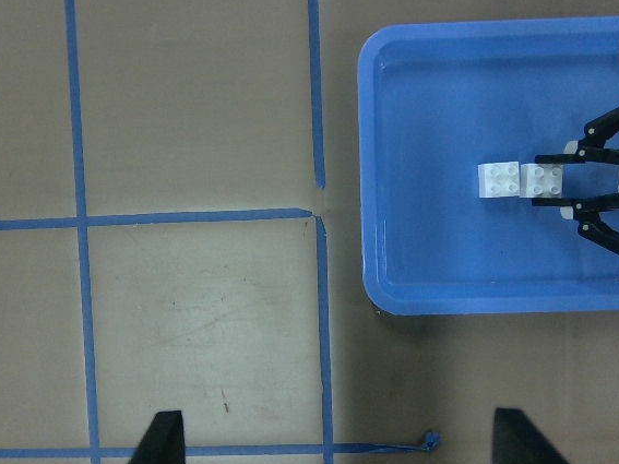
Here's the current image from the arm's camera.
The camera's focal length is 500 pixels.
If I'm looking through this camera, how far away is the surface at (515, 416)? Round it.
Answer: The photo places the surface at (515, 416) at a depth of 14 centimeters.
Camera distance of the surface at (150, 435)? Round it.
Answer: The depth at the surface at (150, 435) is 13 centimeters.
I'm checking: the surface at (70, 385) further than 30 centimeters from the camera? Yes or no?
Answer: yes
Please tell me the depth of the surface at (16, 108) as seen from the camera. Round it.
Answer: Seen from the camera, the surface at (16, 108) lies at a depth of 51 centimeters.
What depth would a depth sensor at the camera report for the surface at (173, 190)? Round it.
Answer: As far as I can tell, the surface at (173, 190) is 51 centimeters from the camera.
From the viewpoint of this shot, is the surface at (336, 311) under 70 centimeters away? Yes or no?
Answer: yes
What's the distance from my viewpoint to the surface at (30, 139)? Round it.
Answer: The distance between the lens and the surface at (30, 139) is 51 centimeters.
